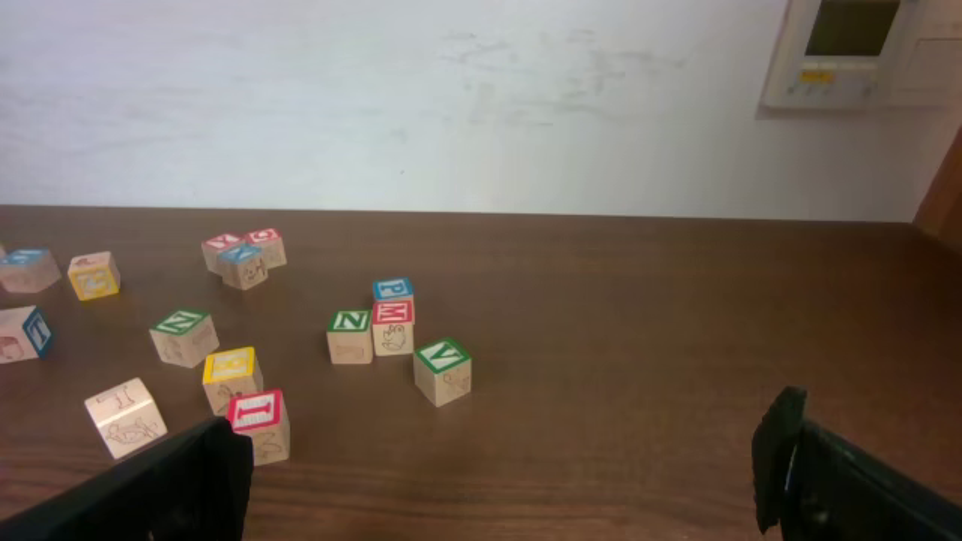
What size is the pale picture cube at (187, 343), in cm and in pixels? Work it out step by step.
Physical size ≈ 4.3 cm
Edges: (174, 311), (197, 364)
Size in the image = sqrt((197 - 174)^2 + (364 - 311)^2) = 58 px
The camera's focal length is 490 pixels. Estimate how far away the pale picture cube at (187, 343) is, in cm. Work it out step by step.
Depth = focal length * physical size / size in the image = 490 * 4.3 / 58 = 36.3 cm
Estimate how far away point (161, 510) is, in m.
0.07
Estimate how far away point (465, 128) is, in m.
0.58
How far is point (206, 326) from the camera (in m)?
0.37
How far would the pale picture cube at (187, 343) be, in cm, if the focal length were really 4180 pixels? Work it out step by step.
Depth = focal length * physical size / size in the image = 4180 * 4.3 / 58 = 309.9 cm
